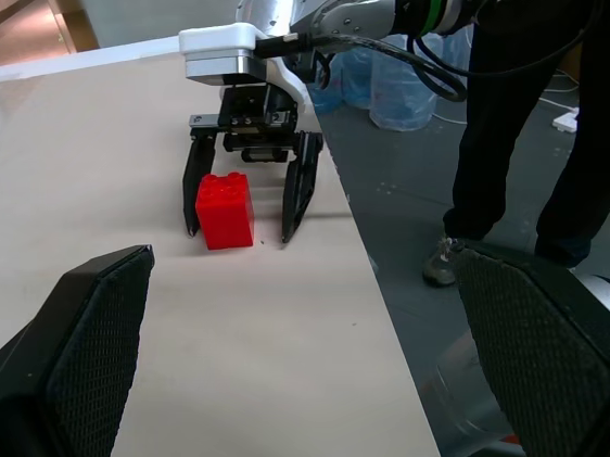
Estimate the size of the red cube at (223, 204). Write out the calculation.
True size ≈ 4.6 cm
Edge pixels: (221, 177), (227, 247)
Size in pixels = √((227 − 221)² + (247 − 177)²) = 70 px
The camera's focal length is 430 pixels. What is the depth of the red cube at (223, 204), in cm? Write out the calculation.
Depth = focal length × true size / size in pixels = 430 × 4.6 / 70 = 28.3 cm
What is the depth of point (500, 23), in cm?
32.0
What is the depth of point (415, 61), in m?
0.255
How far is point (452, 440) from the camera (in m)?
0.397
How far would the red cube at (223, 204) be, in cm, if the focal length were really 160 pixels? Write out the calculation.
Depth = focal length × true size / size in pixels = 160 × 4.6 / 70 = 10.5 cm
